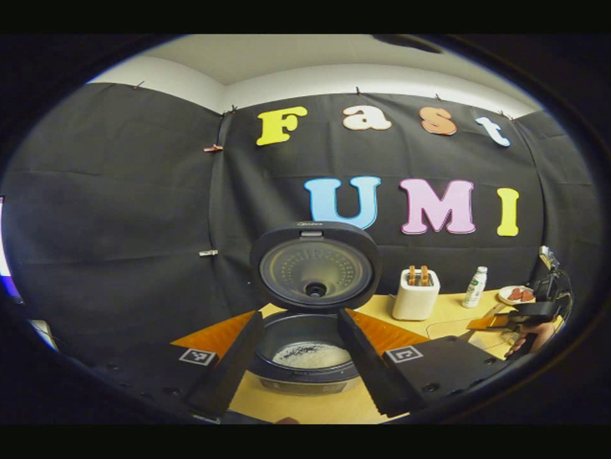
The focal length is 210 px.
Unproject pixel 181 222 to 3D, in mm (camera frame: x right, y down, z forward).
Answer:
(-649, -46, 925)

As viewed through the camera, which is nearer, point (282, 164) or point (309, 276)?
point (309, 276)

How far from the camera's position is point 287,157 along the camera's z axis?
0.950 meters

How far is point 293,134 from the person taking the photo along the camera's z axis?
94.1cm

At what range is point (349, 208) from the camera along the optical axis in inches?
34.48

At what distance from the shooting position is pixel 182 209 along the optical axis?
0.927 metres

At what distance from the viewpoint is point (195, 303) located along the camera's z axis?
976 millimetres

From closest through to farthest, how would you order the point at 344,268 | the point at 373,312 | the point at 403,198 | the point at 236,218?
the point at 344,268 < the point at 373,312 < the point at 403,198 < the point at 236,218

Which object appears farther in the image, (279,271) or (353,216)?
(353,216)

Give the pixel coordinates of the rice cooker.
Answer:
(307, 376)

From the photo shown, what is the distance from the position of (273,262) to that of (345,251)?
0.130 metres

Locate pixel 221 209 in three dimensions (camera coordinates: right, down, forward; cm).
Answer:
(-47.9, -13.1, 107.9)

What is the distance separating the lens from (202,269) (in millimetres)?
1046

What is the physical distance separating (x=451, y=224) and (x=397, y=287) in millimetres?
413

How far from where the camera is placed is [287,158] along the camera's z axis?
0.948 m

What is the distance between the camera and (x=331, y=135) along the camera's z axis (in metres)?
0.877

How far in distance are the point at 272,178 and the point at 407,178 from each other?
2.130 feet

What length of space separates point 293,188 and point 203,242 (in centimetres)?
62.1
